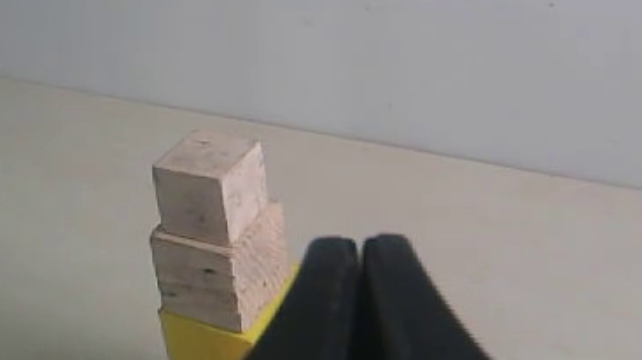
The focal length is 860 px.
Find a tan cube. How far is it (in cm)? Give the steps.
Location: (209, 180)
Endpoints: (204, 132), (217, 243)
Apparent span = √((217 − 204)² + (243 − 132)²) = 112 px
Actual span ≈ 5.6 cm
Depth = focal length × actual span / apparent span = 860 × 5.6 / 112 = 43.0 cm
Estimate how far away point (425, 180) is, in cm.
79.0
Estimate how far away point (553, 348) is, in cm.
58.8
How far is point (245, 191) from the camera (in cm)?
42.1
